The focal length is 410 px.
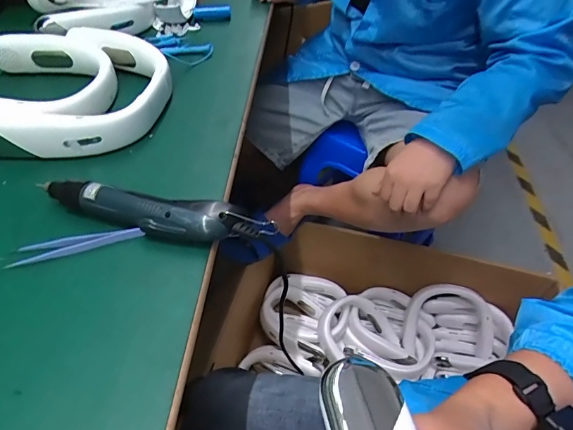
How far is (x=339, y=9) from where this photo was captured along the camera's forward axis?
89.2cm

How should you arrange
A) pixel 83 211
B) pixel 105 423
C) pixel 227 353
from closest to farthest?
pixel 105 423
pixel 83 211
pixel 227 353

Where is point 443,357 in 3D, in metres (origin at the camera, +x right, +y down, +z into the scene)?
(0.378, 0.345, 0.978)

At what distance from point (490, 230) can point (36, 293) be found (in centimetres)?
175.0

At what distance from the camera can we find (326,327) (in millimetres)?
1064

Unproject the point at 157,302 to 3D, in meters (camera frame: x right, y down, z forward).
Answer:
(-0.118, 0.080, 0.358)

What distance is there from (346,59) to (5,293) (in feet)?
2.65

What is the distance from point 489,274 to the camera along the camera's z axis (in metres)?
1.12

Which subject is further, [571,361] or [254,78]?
[254,78]

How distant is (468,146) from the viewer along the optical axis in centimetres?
60.1

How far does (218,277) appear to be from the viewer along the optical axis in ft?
3.38

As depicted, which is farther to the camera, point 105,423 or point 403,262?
point 403,262

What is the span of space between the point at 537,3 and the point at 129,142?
0.59m

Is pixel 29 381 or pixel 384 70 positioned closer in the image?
pixel 29 381

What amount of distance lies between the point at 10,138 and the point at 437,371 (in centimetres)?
100.9

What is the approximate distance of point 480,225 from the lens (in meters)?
1.72

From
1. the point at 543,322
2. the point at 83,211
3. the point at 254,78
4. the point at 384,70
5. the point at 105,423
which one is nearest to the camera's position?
the point at 105,423

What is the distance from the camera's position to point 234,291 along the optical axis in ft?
3.46

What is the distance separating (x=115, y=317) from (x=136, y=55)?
407mm

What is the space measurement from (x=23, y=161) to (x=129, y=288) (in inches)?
9.54

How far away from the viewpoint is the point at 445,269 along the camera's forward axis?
111.4 cm

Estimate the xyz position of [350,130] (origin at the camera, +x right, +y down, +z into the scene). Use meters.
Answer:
(0.158, -0.208, 1.034)

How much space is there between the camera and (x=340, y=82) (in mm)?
958
